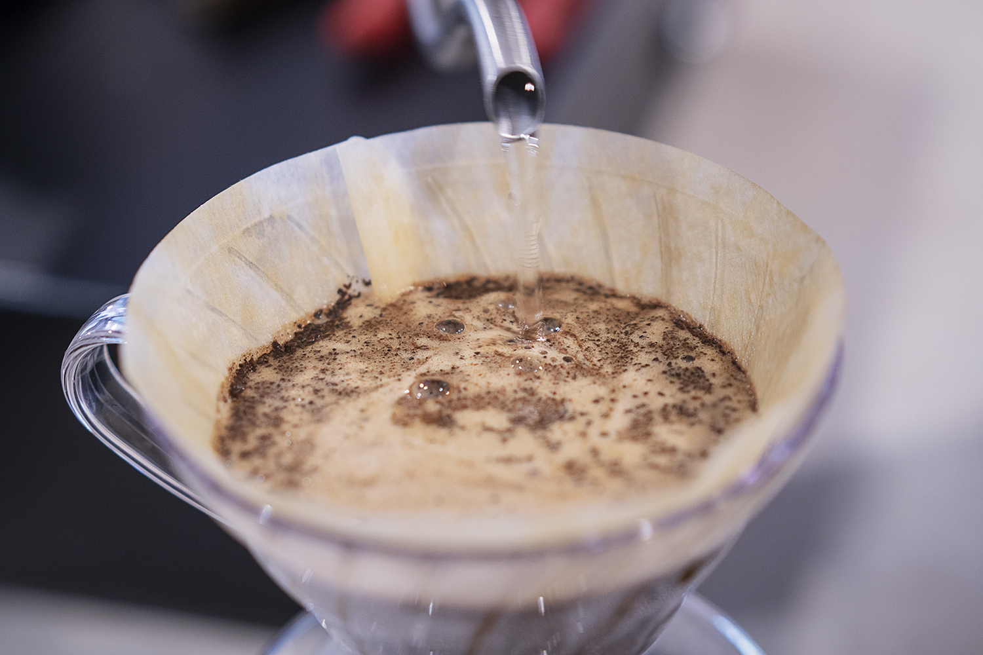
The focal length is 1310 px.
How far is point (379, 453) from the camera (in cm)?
20.4
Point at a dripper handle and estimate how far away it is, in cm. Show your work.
Location: (116, 401)
Edge pixels: (78, 330), (222, 523)
Size in pixels = √((222 - 78)² + (523 - 330)²) = 241 px
Actual size ≈ 3.8 cm
Depth = focal length × actual size / size in pixels = 1310 × 3.8 / 241 = 20.7 cm
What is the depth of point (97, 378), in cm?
21.2
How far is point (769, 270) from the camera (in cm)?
21.4
